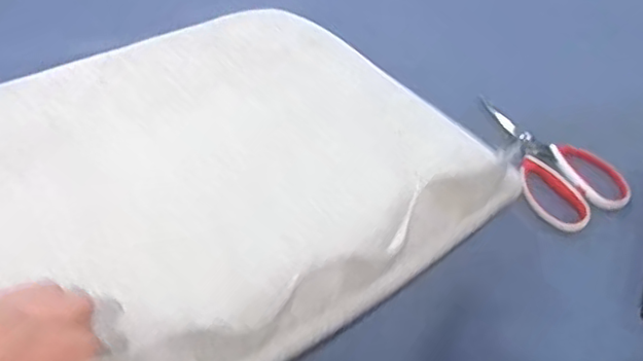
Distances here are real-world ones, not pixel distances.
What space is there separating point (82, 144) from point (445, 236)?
1.001ft

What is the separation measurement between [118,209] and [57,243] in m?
0.049

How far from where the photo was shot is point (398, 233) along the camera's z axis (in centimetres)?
48.1

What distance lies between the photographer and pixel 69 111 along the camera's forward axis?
1.926ft

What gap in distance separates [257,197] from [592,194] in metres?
0.317

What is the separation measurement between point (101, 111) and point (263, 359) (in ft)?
0.914

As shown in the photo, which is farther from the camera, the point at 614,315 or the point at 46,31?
the point at 46,31

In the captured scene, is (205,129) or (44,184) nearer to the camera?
(44,184)

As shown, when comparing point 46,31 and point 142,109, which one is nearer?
point 142,109

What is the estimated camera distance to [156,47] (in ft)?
2.180

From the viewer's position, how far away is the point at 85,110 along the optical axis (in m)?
0.591

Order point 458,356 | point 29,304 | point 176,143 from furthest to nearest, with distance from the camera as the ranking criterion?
point 176,143
point 458,356
point 29,304

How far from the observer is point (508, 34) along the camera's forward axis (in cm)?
87.4

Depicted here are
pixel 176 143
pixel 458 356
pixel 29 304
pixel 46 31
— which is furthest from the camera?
pixel 46 31

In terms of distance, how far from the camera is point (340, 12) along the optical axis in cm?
91.9

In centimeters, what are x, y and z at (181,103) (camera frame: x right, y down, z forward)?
(-12.4, -6.9, 60.9)

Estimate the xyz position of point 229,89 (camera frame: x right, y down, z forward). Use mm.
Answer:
(-84, -84, 624)

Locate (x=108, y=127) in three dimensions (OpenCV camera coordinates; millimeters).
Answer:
(-178, -45, 577)

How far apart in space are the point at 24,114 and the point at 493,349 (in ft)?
1.426

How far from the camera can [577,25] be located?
84.8 centimetres

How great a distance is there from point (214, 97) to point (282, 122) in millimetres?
69

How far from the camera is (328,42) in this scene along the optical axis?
0.665 meters

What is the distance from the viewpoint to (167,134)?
1.899 ft
